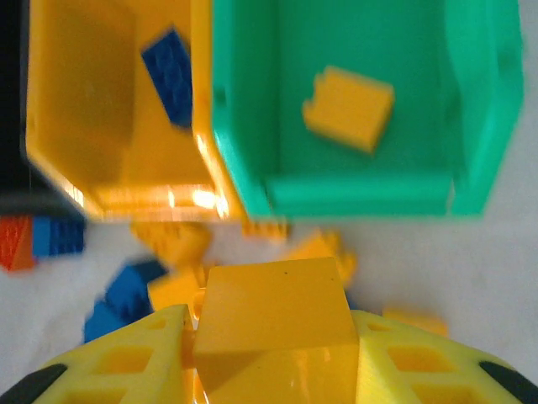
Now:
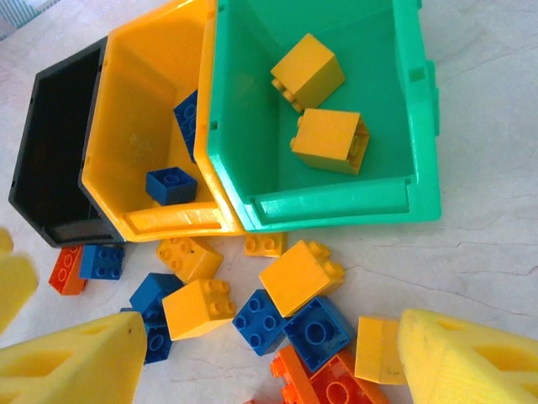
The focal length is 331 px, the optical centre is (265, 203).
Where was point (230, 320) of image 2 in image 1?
hidden
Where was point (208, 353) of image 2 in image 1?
hidden
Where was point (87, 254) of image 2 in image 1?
[39, 228]
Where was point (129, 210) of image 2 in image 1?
[95, 181]
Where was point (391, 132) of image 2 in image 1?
[416, 104]
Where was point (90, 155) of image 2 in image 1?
[34, 114]
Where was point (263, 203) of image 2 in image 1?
[277, 190]
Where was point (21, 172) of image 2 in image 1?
out of view
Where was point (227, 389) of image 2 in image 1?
hidden
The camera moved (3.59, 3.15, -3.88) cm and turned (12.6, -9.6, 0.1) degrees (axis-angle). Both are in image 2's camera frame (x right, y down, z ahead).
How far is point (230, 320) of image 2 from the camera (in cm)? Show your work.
Same point in image 1: hidden, so can't triangulate
Estimated depth: about 25.4 cm
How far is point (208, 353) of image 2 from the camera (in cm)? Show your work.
Same point in image 1: hidden, so can't triangulate
Estimated depth: about 25.8 cm
